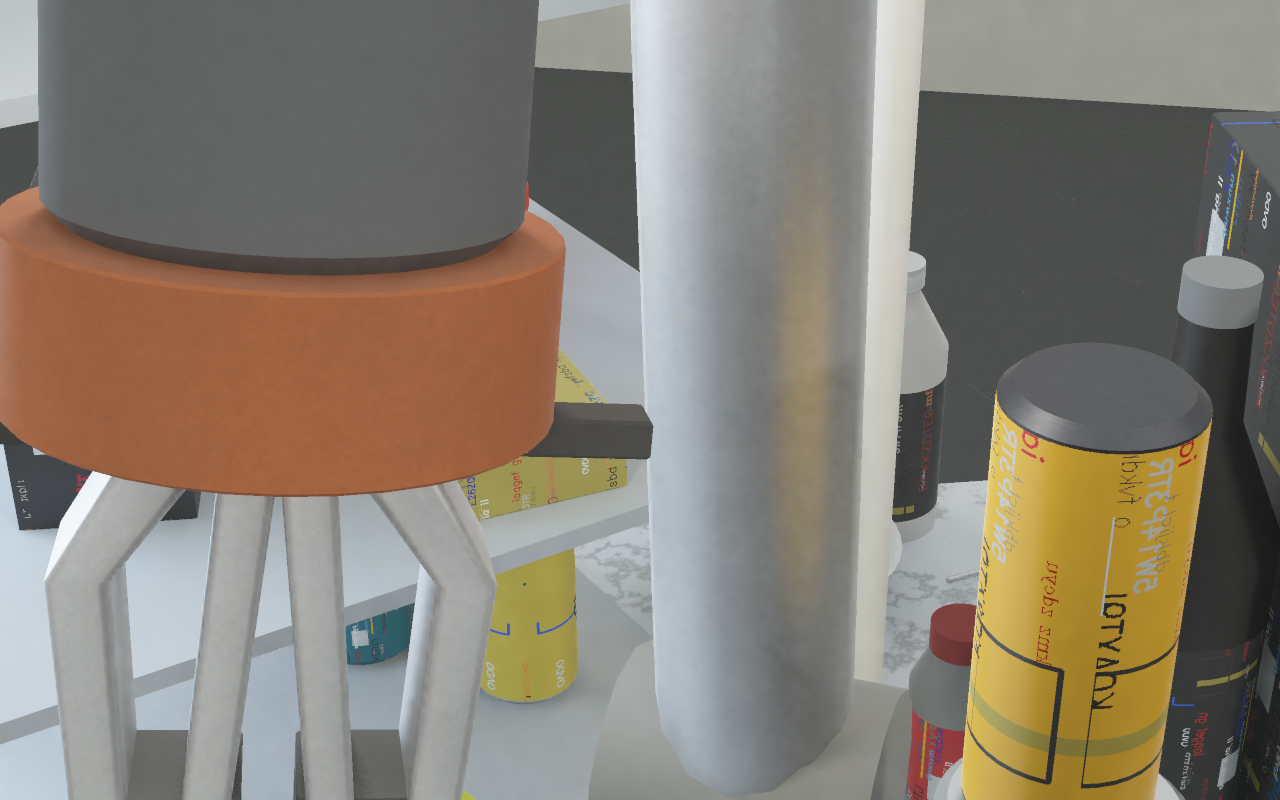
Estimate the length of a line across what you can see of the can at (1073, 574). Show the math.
True span ≈ 5.2 cm
Endpoints: (980, 566), (1186, 585)
Apparent span = √((1186 − 980)² + (585 − 566)²) = 207 px
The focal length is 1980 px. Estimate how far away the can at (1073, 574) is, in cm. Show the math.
Depth = focal length × true span ÷ apparent span = 1980 × 5.2 ÷ 207 = 49.7 cm
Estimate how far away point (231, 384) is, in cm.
24.5
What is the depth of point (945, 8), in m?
3.91
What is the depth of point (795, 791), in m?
0.62
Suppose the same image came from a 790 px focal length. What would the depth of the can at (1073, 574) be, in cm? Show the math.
Depth = focal length × true span ÷ apparent span = 790 × 5.2 ÷ 207 = 19.8 cm
